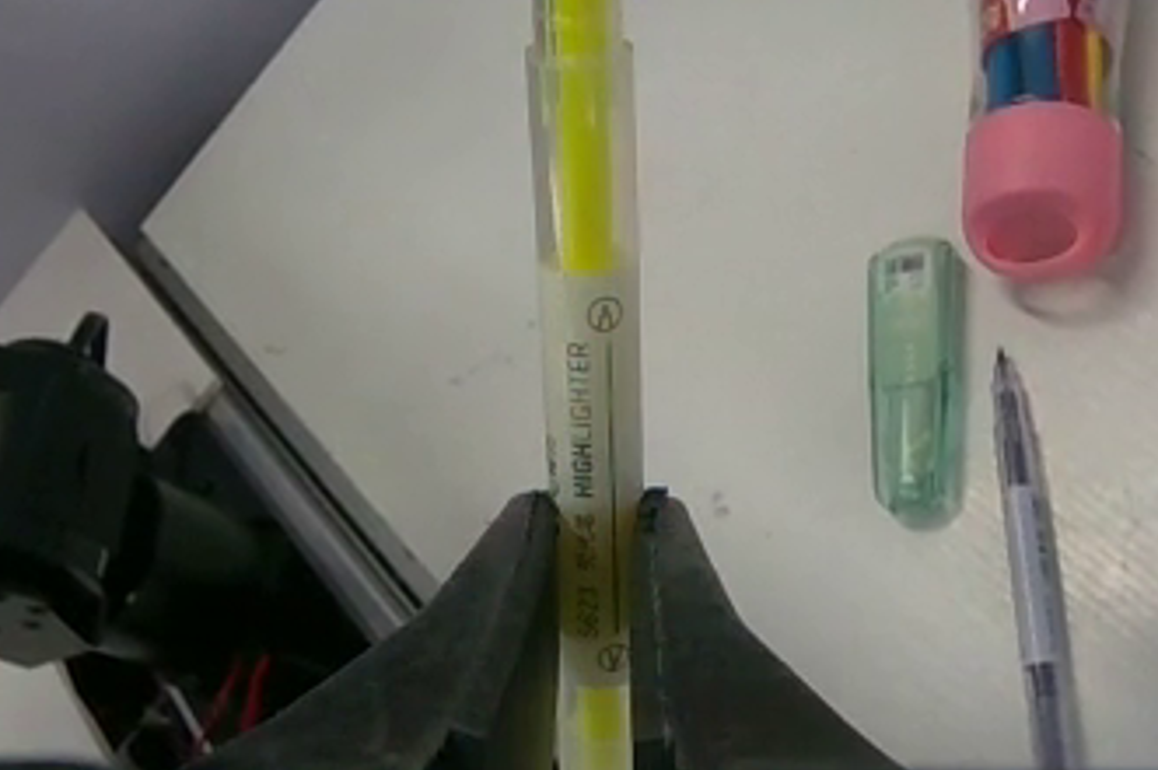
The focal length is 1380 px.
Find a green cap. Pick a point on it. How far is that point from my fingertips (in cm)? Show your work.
Where the fingertips would meet: pixel (595, 534), depth ~ 14.9 cm
Green cap: pixel (914, 421), depth ~ 38.2 cm
Ahead = object depth - fingertip depth = 38.2 - 14.9 = 23.3 cm
Right of the fingertips ~ 7.9 cm
Down from the fingertips ~ -0.1 cm
Distance = sqrt(ahead**2 + right**2 + down**2) = sqrt(23.3**2 + 7.9**2 + (-0.1)**2) = 24.6 cm
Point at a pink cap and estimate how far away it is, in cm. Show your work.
Location: (1044, 183)
Edge pixels: (1042, 103), (1042, 278)
Size in pixels = 278 - 103 = 175 px
Physical size ~ 4.7 cm
Depth = focal length * physical size / size in pixels = 1380 * 4.7 / 175 = 37.1 cm
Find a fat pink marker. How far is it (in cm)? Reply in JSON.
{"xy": [1044, 54], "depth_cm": 37.9}
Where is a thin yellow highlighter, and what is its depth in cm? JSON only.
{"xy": [585, 194], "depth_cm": 12.8}
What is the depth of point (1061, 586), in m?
0.349
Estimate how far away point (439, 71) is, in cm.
59.9
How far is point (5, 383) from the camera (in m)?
0.411
